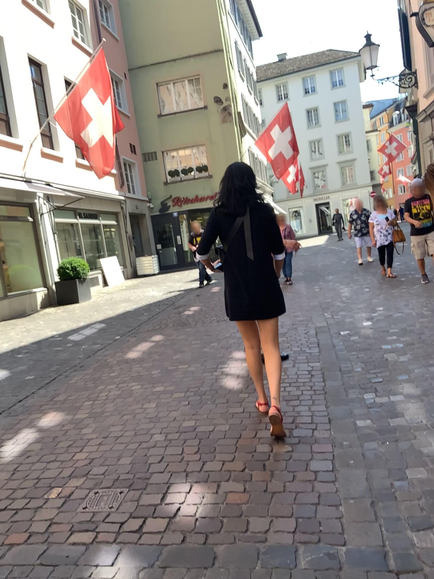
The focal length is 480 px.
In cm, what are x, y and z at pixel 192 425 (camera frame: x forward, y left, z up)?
(332, 18, -94)

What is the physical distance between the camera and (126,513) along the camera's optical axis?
2336 mm

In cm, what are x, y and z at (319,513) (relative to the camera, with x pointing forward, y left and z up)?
(218, -45, -101)

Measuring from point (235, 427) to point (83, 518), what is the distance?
1166 millimetres

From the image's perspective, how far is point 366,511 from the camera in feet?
7.09

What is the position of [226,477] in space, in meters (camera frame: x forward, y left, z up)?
(2.56, -0.04, -1.00)

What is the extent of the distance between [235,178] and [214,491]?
1.79 meters

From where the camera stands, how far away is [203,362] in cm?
499

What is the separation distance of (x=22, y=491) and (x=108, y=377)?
214 centimetres

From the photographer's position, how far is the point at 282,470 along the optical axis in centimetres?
258

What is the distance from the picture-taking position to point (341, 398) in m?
3.54

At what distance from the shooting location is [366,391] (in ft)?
11.8

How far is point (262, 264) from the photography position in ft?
10.00

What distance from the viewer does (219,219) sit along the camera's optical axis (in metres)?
3.12

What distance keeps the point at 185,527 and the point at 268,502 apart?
16.2 inches

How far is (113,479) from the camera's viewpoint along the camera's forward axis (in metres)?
2.69
